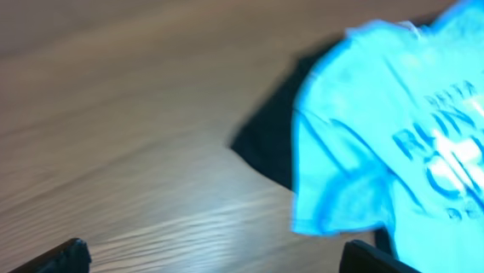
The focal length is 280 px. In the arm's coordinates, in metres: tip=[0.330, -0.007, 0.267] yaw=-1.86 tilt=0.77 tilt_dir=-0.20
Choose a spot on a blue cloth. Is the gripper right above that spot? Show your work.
Blue cloth: pixel (392, 115)
Where the gripper would land: (232, 251)
Error right in the picture ~ 0.223 m
Error up in the picture ~ 0.178 m
Picture right, in the arm's axes = (cos(yaw), sin(yaw)) = (cos(-1.86), sin(-1.86)) = (-0.285, -0.958)
Picture up, in the arm's axes = (-sin(yaw), cos(yaw)) = (0.958, -0.285)
Move = error right * picture right + error up * picture up = 0.223 * (-0.285, -0.958) + 0.178 * (0.958, -0.285) = (0.107, -0.264) m
Goal = tip + move = (0.330, -0.007) + (0.107, -0.264) = (0.437, -0.271) m
Length of the move = sqrt(0.107**2 + (-0.264)**2) = 0.285 m
Lined up (within 0.02 m)? 0.285 >= 0.02, so no
